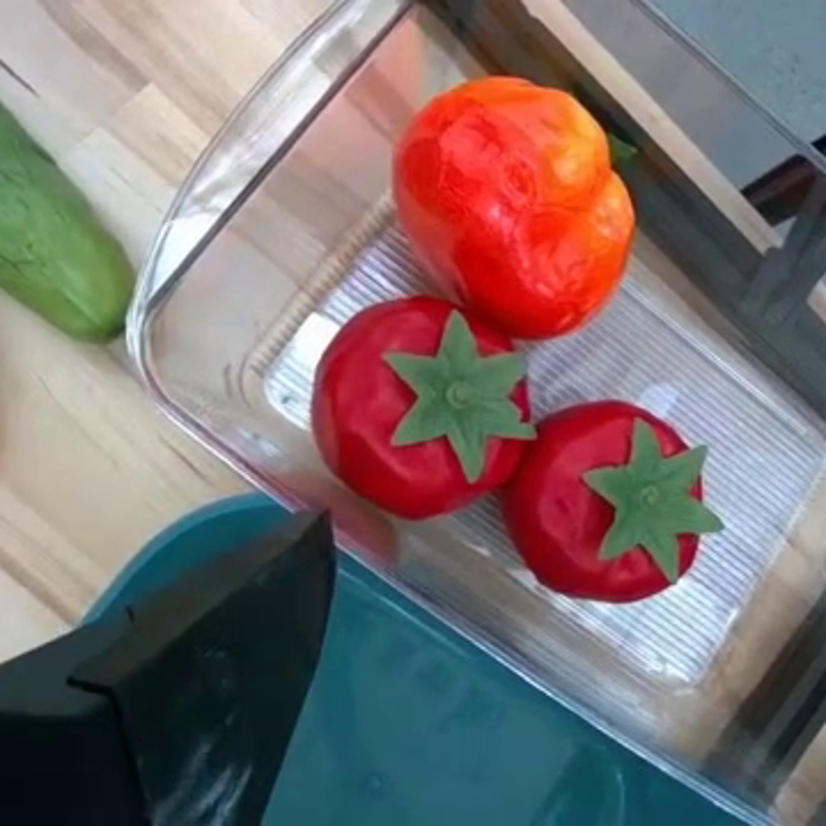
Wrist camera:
If this photo were rotated 90 degrees counterclockwise, would the glossy round red tomato seen at (x=558, y=512) end up nearer the bottom or top? Return JSON. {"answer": "top"}
In normalised coordinates running from -1 at the left edge to +1 at the right edge, is the glossy round red tomato seen at (x=558, y=512)'s horizontal coordinate negative or positive? Return JSON. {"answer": "positive"}
